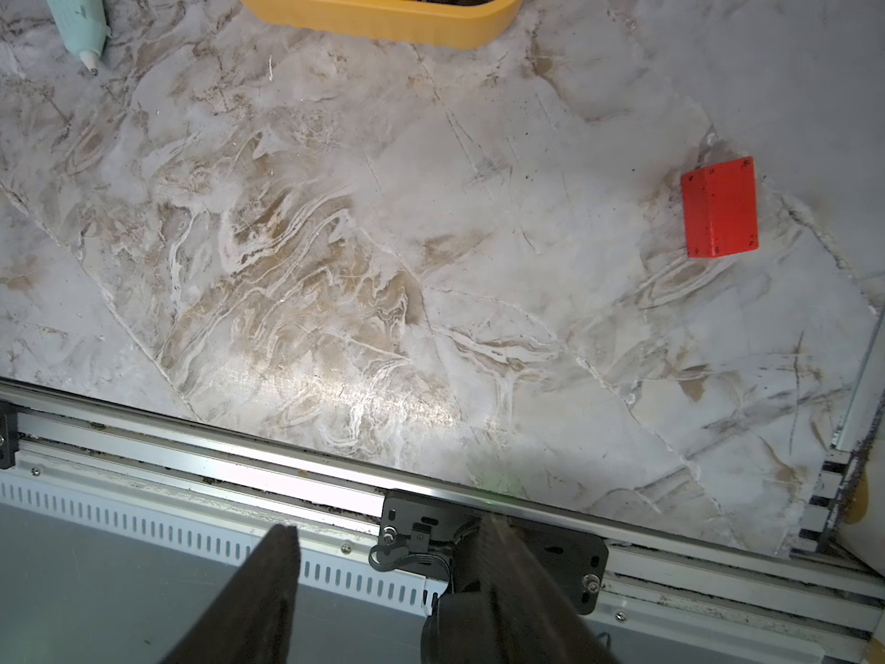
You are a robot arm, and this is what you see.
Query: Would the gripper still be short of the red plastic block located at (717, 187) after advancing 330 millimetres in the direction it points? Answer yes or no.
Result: No.
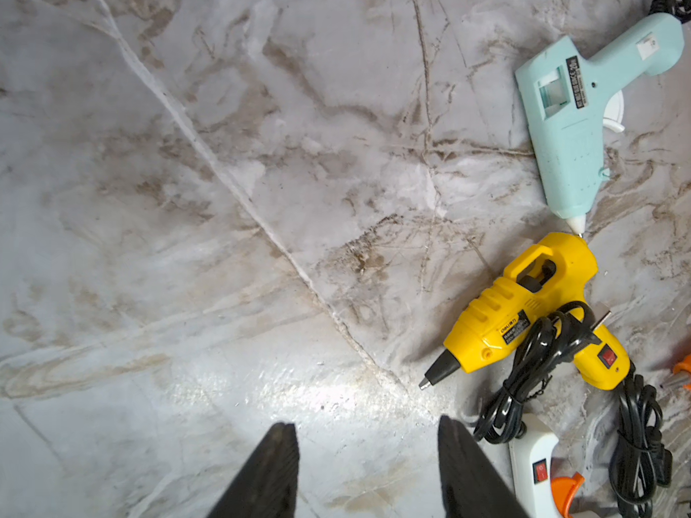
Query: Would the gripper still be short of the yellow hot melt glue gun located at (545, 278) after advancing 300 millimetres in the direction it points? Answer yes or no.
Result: No.
